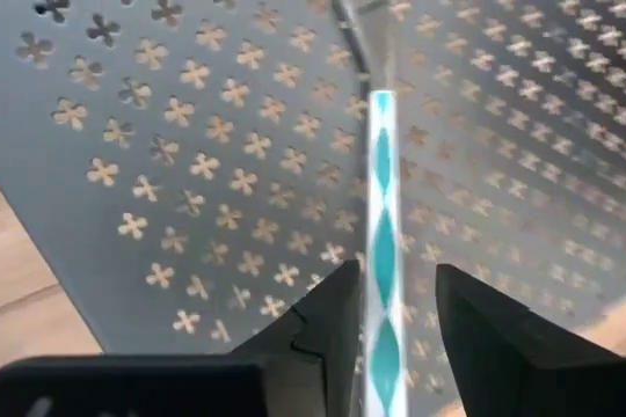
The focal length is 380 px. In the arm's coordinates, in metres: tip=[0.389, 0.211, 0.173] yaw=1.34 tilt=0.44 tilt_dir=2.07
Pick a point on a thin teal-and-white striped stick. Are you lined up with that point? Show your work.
Thin teal-and-white striped stick: at (381, 175)
Where the gripper would land: (386, 270)
Gap right in the picture ≈ -0.002 m
Gap up in the picture ≈ 0.029 m
Picture right, in the arm's axes = (cos(yaw), sin(yaw)) = (cos(1.34), sin(1.34)) = (0.229, 0.973)
Picture up, in the arm's axes = (-sin(yaw), cos(yaw)) = (-0.973, 0.229)
Move = gap right × picture right + gap up × picture up = -0.002 × (0.229, 0.973) + 0.029 × (-0.973, 0.229) = (-0.029, 0.005) m
New position = tip + move = (0.389, 0.211) + (-0.029, 0.005) = (0.360, 0.216) m
Distance to move = √((-0.029)² + 0.005²) = 0.029 m
Lined up (within 0.02 m)? 0.029 ≥ 0.02, so no
